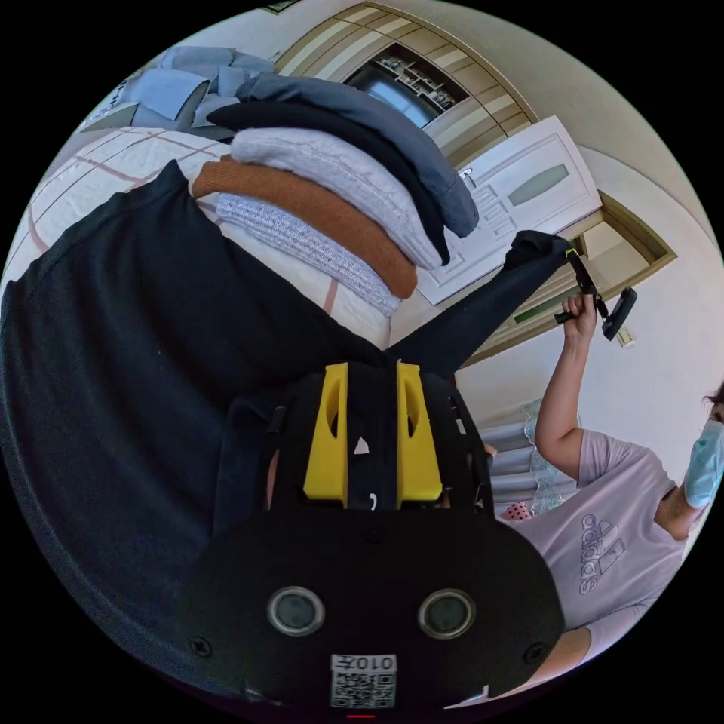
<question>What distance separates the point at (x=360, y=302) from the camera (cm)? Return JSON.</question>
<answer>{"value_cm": 41.3}</answer>
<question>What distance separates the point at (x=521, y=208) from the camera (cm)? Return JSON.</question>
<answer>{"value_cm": 119.6}</answer>
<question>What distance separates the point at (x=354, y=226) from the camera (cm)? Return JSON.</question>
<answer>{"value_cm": 28.8}</answer>
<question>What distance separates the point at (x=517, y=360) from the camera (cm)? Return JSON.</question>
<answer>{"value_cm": 132.6}</answer>
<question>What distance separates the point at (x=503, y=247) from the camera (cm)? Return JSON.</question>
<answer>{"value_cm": 156.0}</answer>
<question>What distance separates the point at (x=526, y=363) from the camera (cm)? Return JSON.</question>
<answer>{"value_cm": 127.4}</answer>
